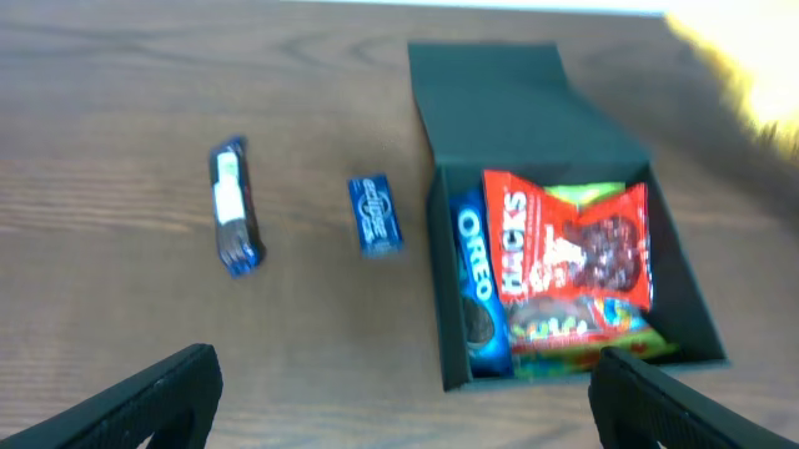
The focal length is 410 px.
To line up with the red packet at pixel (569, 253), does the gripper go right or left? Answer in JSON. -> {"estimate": "right"}
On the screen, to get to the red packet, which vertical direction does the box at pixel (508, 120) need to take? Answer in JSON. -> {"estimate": "down"}
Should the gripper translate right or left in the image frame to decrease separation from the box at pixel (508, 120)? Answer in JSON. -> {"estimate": "right"}
